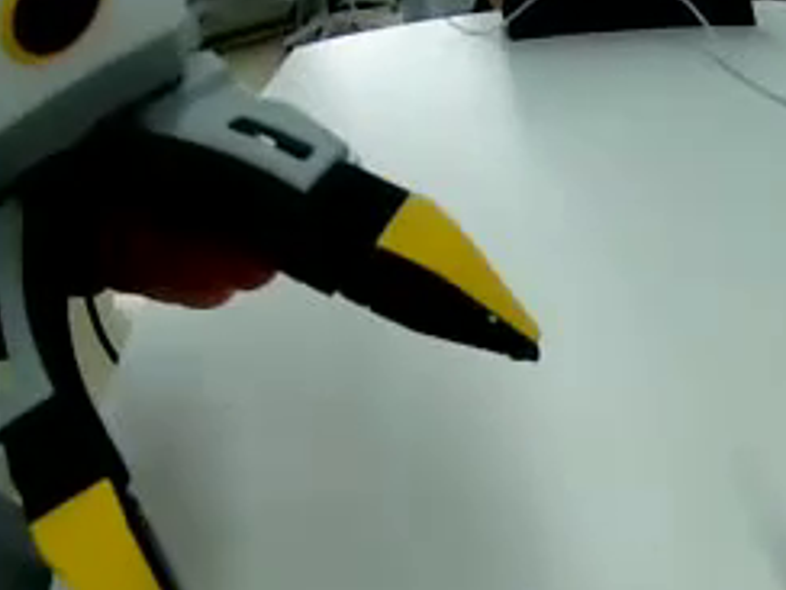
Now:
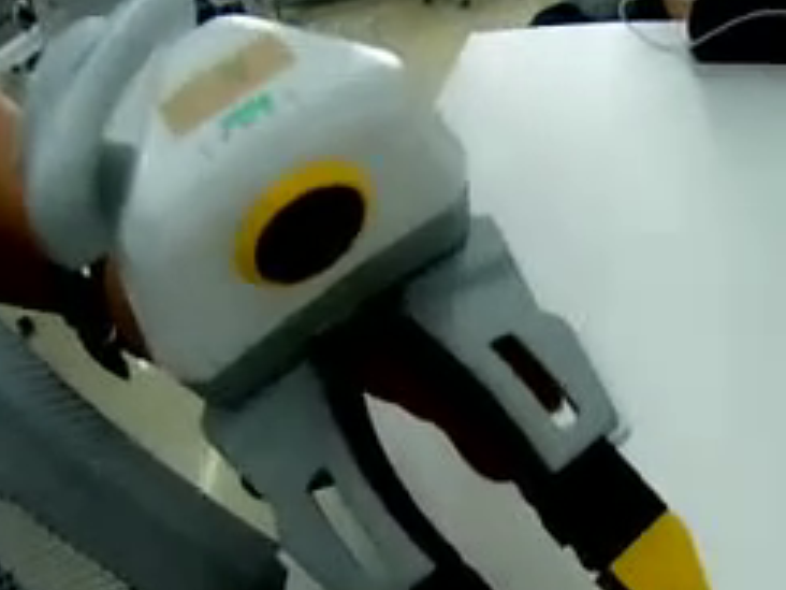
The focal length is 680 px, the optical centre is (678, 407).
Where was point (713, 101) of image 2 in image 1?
[530, 73]
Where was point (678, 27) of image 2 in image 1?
[493, 14]
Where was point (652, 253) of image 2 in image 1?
hidden
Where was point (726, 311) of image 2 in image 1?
[505, 242]
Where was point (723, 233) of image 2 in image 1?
[511, 176]
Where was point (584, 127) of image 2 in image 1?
[386, 107]
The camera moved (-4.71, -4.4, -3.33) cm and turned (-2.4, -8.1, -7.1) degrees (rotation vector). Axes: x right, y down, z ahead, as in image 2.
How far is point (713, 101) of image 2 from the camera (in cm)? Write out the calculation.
In image 1: (530, 73)
Lens distortion: too large to triangulate
Depth ≈ 47.7 cm
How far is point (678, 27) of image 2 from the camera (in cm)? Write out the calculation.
In image 1: (493, 14)
Lens distortion: too large to triangulate
Depth ≈ 60.1 cm
